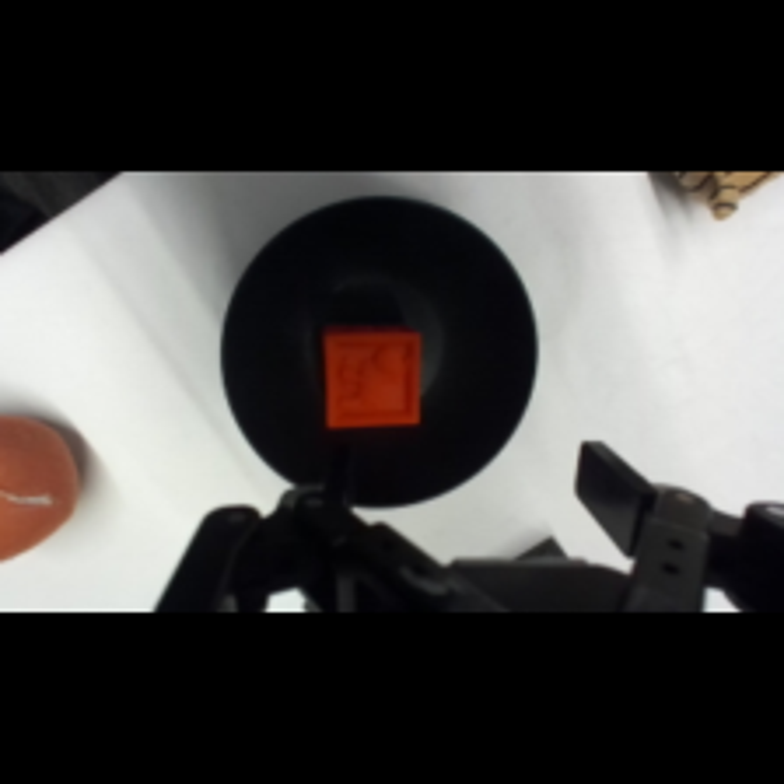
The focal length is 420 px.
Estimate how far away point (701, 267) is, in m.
0.294
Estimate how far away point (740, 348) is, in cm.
31.1
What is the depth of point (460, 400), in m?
0.288
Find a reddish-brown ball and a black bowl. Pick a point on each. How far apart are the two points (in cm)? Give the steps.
Reddish-brown ball: at (36, 488), depth ≈ 24.9 cm
Black bowl: at (281, 299), depth ≈ 25.8 cm
Difference in the image plane ≈ 18.2 cm
Depth difference = 25.8 - 24.9 = 0.9 cm
Distance = √(difference in the image plane² + depth difference²) = √(18.2² + 0.9²) = 18.2 cm
